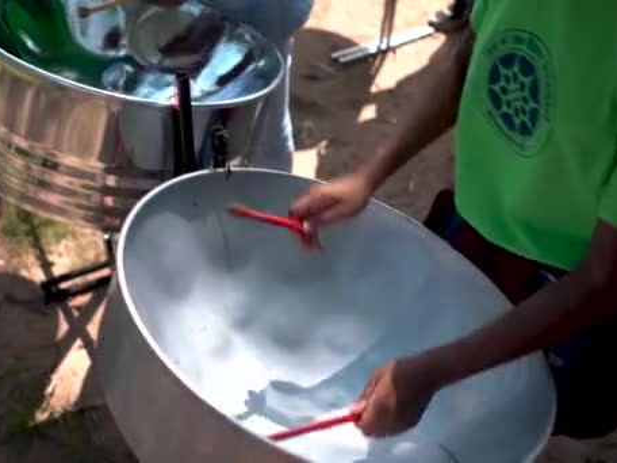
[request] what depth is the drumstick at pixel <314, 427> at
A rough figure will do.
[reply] 180 cm
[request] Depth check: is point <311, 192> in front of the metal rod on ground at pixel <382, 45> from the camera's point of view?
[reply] yep
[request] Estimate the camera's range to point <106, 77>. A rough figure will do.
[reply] 248 cm
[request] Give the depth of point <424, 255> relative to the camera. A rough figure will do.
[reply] 199 cm
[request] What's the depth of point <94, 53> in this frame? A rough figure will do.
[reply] 250 cm
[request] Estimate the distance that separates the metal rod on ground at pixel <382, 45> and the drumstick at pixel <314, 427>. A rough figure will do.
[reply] 237 cm
